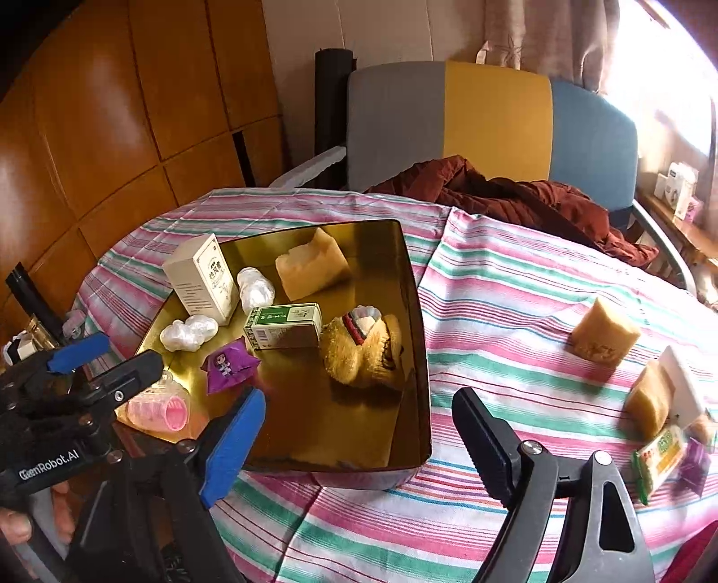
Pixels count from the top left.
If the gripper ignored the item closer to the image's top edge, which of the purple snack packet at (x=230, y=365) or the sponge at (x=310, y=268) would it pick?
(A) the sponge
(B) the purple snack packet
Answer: (B)
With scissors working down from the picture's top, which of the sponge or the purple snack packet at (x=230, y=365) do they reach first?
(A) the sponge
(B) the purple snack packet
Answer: (A)
